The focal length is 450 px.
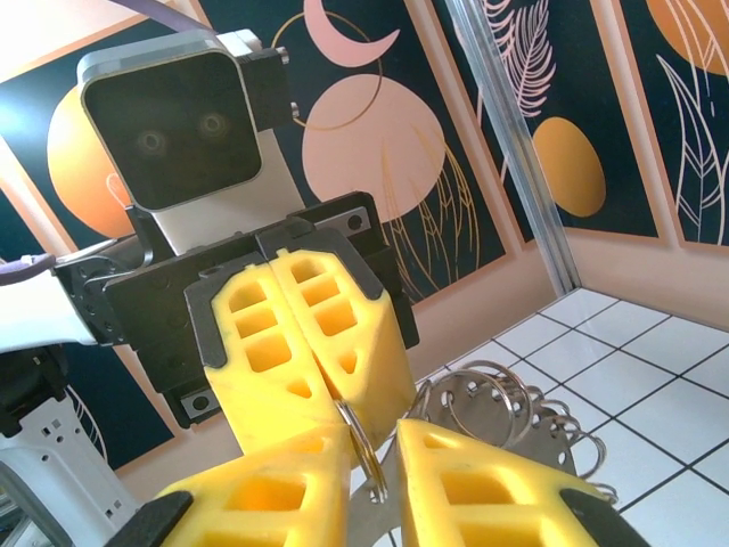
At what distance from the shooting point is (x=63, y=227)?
0.696 meters

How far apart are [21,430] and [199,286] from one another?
388 millimetres

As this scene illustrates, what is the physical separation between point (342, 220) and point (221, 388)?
92mm

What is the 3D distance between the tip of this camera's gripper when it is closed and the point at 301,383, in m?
0.023

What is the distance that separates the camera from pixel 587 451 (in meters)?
0.512

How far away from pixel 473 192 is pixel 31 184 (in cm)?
72.6

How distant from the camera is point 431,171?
81.3 cm

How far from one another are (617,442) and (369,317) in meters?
0.513

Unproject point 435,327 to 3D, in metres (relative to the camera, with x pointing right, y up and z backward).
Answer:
(0.137, -0.095, -0.865)

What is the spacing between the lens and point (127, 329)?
0.487ft

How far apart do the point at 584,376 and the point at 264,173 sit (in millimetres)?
605

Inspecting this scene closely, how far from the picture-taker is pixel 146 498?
0.803m

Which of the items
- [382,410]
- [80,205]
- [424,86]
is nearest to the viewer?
[382,410]

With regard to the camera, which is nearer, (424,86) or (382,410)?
(382,410)

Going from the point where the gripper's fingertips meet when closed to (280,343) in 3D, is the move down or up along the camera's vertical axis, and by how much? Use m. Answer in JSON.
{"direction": "up", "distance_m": 0.017}

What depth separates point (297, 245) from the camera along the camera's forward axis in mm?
146

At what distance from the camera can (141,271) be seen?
14.8 centimetres

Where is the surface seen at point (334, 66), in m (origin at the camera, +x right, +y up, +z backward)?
(-0.049, 0.351, -0.744)

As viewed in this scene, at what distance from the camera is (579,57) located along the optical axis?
24.14 inches

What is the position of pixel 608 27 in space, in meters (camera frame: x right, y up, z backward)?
(0.301, 0.308, -0.548)

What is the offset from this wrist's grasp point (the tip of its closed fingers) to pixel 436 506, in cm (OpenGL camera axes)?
(0.8, 0.4, 3.3)

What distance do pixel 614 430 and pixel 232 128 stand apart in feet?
1.817

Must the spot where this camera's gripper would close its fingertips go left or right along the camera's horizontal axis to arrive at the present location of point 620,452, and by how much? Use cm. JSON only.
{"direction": "right", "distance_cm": 28.0}

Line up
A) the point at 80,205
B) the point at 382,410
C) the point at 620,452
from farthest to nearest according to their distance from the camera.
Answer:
the point at 80,205 → the point at 620,452 → the point at 382,410

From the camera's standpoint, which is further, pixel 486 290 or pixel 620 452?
pixel 486 290

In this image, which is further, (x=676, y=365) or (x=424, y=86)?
(x=424, y=86)

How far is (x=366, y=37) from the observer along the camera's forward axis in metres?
0.745
